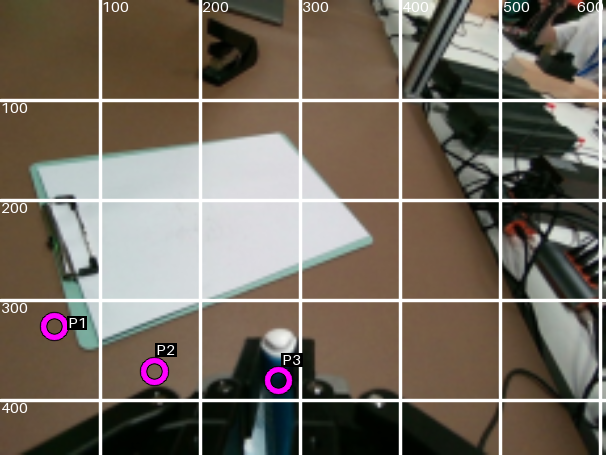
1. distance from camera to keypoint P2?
27.3 centimeters
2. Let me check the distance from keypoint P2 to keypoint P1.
8.4 centimeters
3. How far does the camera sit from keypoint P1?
27.5 centimeters
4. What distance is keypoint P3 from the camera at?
14.8 centimeters
